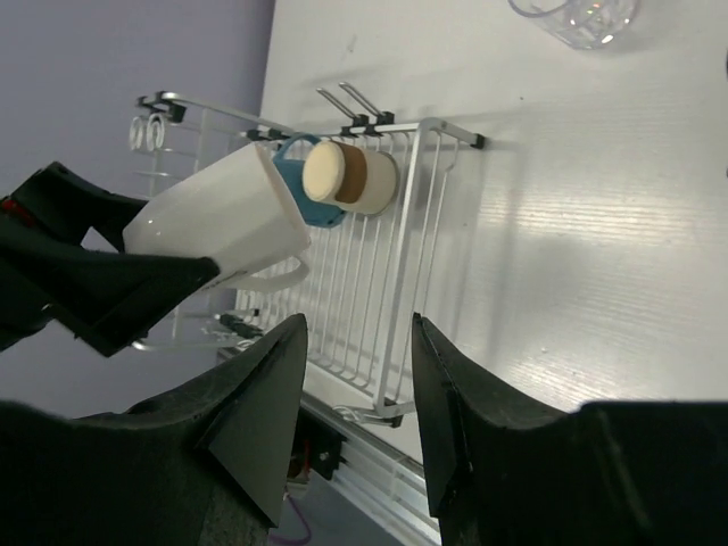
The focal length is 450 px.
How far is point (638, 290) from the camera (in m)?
0.366
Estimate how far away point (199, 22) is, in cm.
77.7
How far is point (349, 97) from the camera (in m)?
0.648
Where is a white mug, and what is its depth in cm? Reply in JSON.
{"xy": [233, 215], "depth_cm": 28.4}
